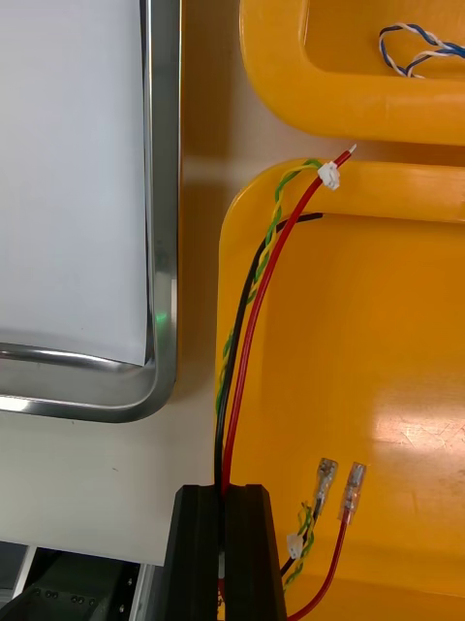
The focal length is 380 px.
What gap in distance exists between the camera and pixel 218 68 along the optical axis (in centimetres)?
16.0

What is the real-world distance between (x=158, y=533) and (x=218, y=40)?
307mm

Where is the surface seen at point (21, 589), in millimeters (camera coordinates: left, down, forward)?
(282, 388, 526)

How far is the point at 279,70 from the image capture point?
99mm

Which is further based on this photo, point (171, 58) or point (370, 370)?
point (370, 370)

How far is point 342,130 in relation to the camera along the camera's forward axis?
0.339 ft

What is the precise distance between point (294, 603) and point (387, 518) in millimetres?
88

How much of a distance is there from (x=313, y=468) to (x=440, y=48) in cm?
22.1

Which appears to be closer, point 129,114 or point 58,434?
point 129,114

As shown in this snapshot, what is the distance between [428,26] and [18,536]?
0.405 metres

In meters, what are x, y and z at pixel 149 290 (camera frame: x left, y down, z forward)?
(0.038, -0.010, 0.198)

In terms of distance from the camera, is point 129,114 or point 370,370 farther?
point 370,370

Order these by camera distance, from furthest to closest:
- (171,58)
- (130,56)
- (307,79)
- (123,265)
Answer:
(123,265), (130,56), (171,58), (307,79)

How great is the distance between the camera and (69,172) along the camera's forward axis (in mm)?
178

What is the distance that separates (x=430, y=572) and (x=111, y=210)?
0.313m

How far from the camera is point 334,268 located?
0.186m

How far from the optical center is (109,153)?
0.566ft

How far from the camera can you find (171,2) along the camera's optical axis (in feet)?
0.409

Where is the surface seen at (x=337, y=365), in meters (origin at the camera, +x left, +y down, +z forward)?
(-0.061, 0.030, 0.207)

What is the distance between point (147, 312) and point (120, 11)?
13.2cm

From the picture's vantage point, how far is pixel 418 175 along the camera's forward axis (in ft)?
0.348

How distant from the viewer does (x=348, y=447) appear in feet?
0.748

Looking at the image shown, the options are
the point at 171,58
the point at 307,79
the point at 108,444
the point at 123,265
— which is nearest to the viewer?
the point at 307,79
